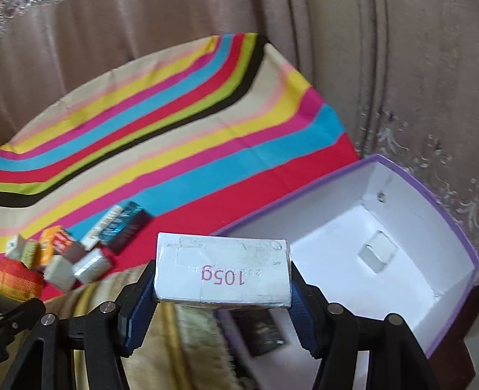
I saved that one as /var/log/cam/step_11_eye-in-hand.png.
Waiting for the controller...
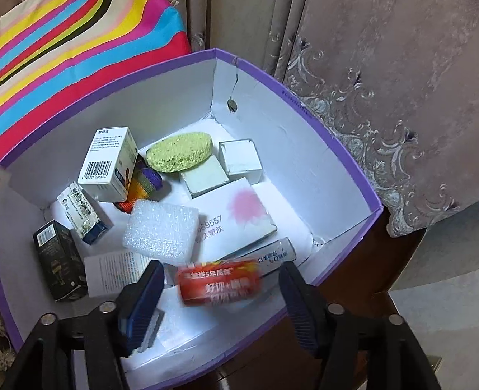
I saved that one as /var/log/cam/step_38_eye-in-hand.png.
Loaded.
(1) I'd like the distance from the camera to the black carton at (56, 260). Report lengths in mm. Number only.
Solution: 159
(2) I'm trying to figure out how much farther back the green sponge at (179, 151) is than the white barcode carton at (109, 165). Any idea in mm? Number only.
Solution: 60
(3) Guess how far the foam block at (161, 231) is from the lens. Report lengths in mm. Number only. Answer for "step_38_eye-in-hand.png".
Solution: 173
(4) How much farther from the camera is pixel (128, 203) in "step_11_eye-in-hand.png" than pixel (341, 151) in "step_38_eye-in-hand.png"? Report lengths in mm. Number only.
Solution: 97
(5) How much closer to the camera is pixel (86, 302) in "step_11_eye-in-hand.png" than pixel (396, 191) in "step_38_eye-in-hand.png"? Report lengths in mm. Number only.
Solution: 547
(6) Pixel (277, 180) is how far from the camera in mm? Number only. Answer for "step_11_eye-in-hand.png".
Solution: 293
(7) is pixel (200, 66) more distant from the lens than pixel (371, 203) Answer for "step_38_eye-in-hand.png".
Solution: Yes
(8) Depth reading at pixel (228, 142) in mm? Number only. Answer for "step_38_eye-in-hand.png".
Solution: 251
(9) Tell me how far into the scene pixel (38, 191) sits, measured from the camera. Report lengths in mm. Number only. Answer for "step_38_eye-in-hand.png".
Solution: 187
